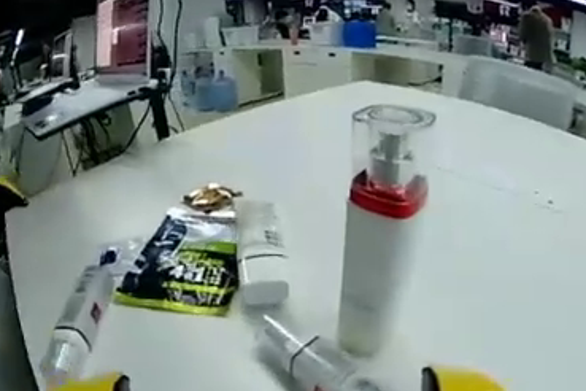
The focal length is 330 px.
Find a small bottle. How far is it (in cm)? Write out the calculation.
Pixel: (262, 256)
Opposite edges: (237, 253), (284, 250)
Size in the image = √((284 - 237)² + (253 - 250)²) = 47 px
Real size ≈ 4.2 cm
Distance = focal length · real size / size in the image = 330 · 4.2 / 47 = 29.5 cm
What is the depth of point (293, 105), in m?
0.842
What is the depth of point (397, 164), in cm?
15.6
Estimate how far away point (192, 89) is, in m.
3.689
